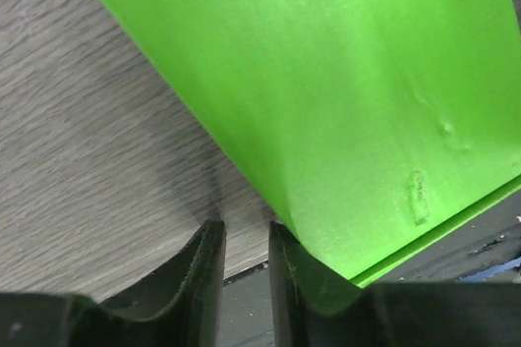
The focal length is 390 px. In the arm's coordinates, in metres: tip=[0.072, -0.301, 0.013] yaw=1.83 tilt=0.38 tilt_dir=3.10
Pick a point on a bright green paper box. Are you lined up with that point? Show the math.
Bright green paper box: pixel (358, 77)
Going straight down, the gripper lands at: (243, 225)
Offset right in the image: about 0.027 m
Offset up in the image: about 0.064 m
Image right, in the arm's axes = (cos(yaw), sin(yaw)) = (cos(1.83), sin(1.83)) = (-0.256, 0.967)
Image up, in the arm's axes = (-sin(yaw), cos(yaw)) = (-0.967, -0.256)
Move = offset right * image right + offset up * image up = 0.027 * (-0.256, 0.967) + 0.064 * (-0.967, -0.256) = (-0.069, 0.010) m
New position = tip + move = (0.072, -0.301) + (-0.069, 0.010) = (0.003, -0.291) m
Distance to move = sqrt((-0.069)^2 + 0.010^2) = 0.070 m
Lined up (within 0.02 m)? 0.070 >= 0.02, so no
